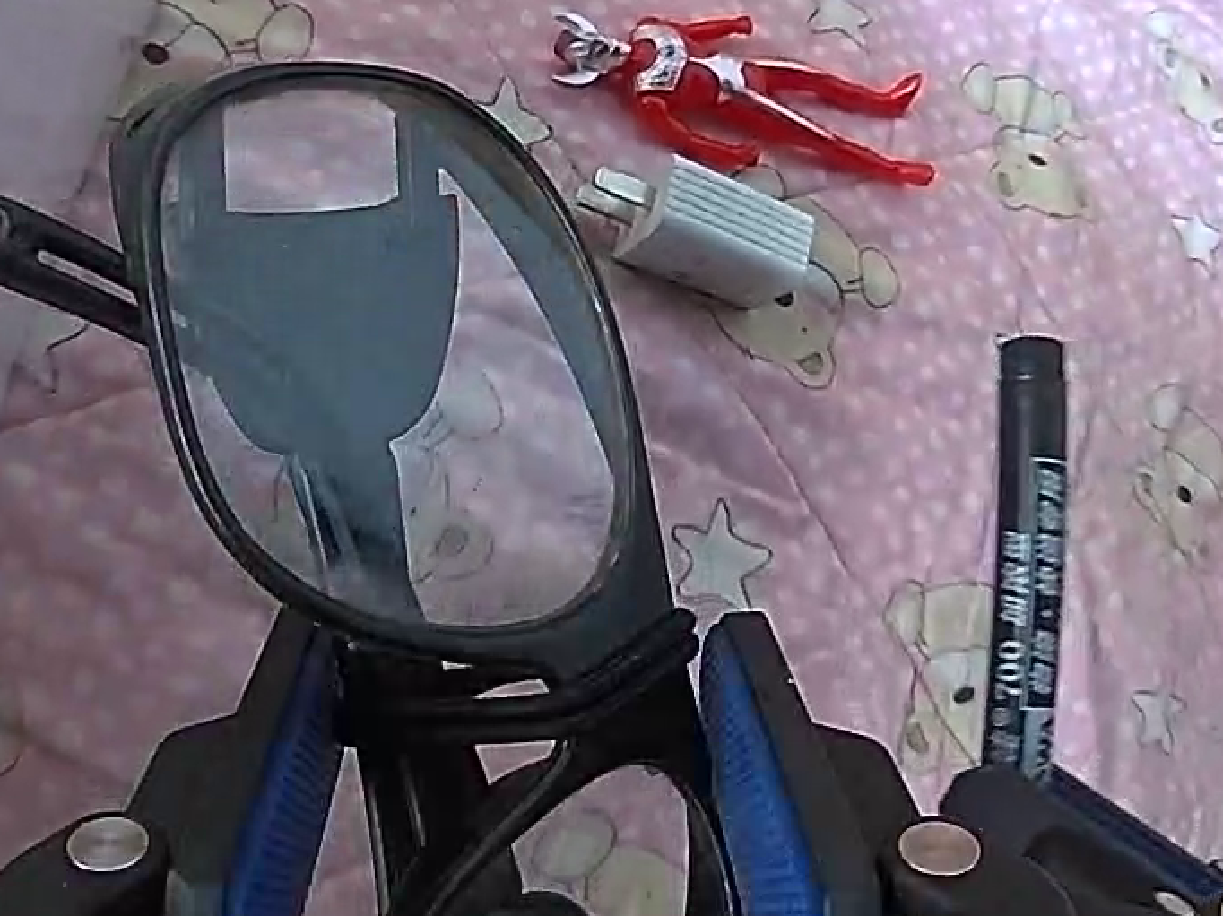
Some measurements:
How far is the black marker at (1035, 402) away from the white charger at (705, 232), in centimetres? Round it. -> 10 cm.
